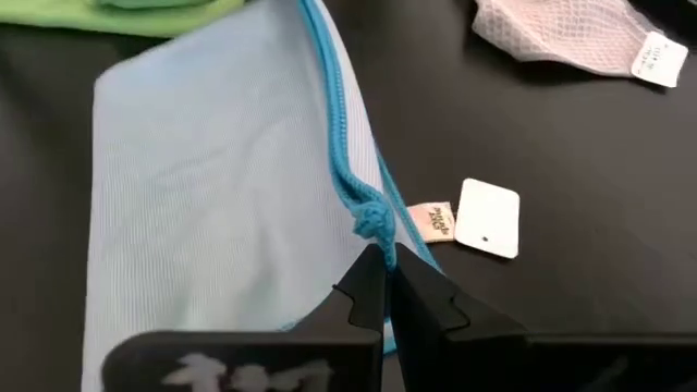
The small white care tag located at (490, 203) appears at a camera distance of 0.21 meters.
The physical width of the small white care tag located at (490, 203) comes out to 0.04 meters.
